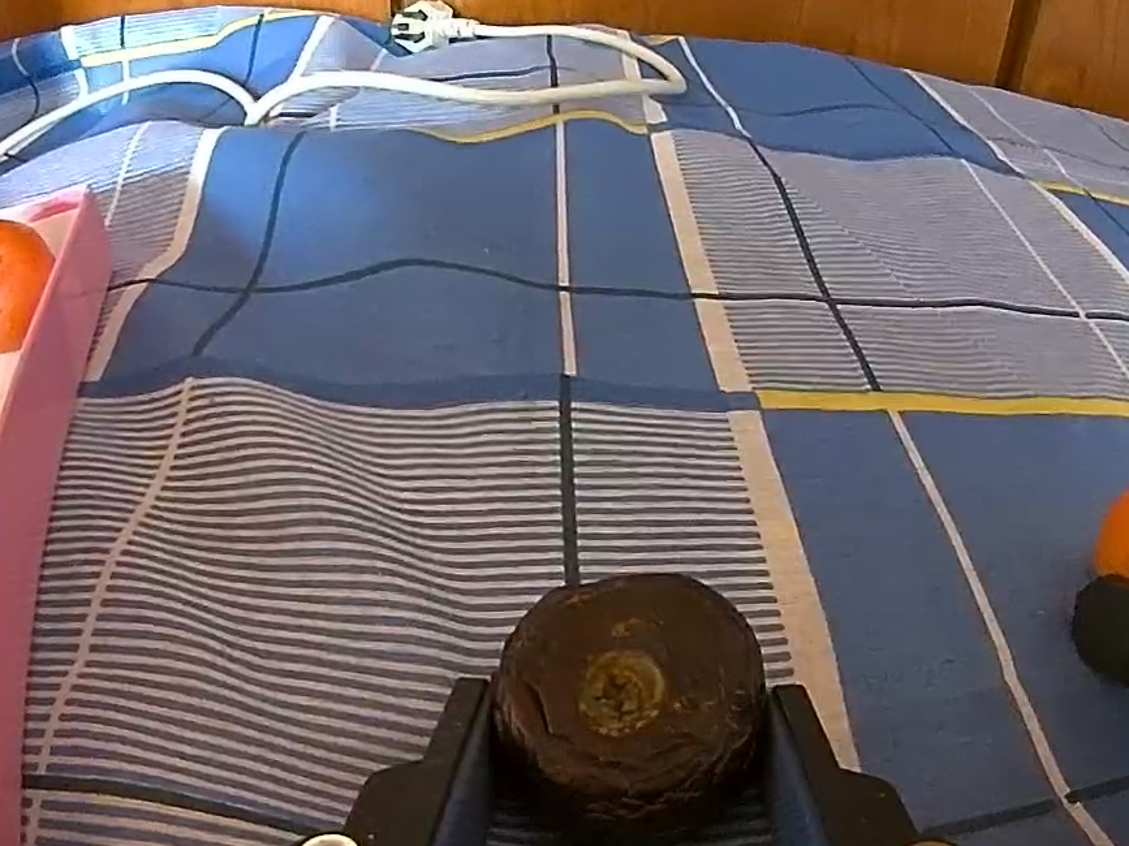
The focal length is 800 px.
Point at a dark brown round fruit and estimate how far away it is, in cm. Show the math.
Pixel: (629, 683)
Edge pixels: (495, 729), (762, 696)
Span in pixels = sqrt((762 - 495)**2 + (729 - 696)**2) = 269 px
Real span ~ 3.8 cm
Depth = focal length * real span / span in pixels = 800 * 3.8 / 269 = 11.3 cm
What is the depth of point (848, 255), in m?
0.244
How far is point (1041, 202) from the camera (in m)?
0.287
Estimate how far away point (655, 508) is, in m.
0.162
